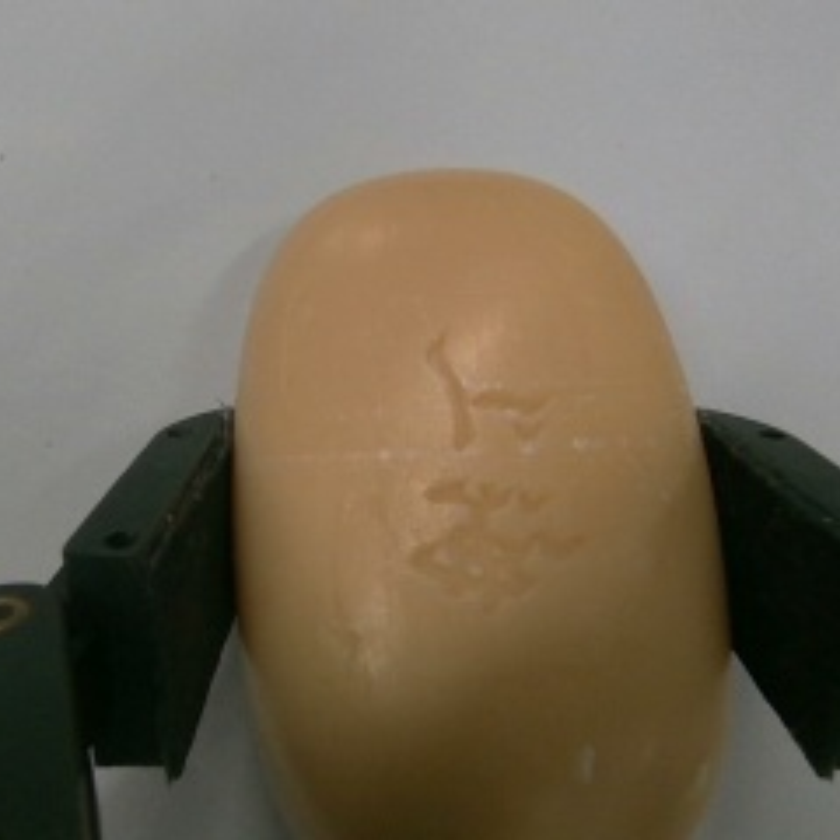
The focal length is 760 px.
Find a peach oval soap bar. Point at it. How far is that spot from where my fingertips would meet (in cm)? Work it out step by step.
Where the fingertips would meet: pixel (450, 470), depth ≈ 11.4 cm
Peach oval soap bar: pixel (481, 586), depth ≈ 7.3 cm
Ahead = object depth − fingertip depth = 7.3 − 11.4 = -4.1 cm
Right of the fingertips ≈ 0.0 cm
Down from the fingertips ≈ 0.9 cm
Distance = √(ahead² + right² + down²) = √((-4.1)² + 0.0² + 0.9²) = 4.2 cm
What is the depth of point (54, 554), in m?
0.108
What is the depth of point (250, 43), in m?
0.135
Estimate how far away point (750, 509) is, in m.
0.081
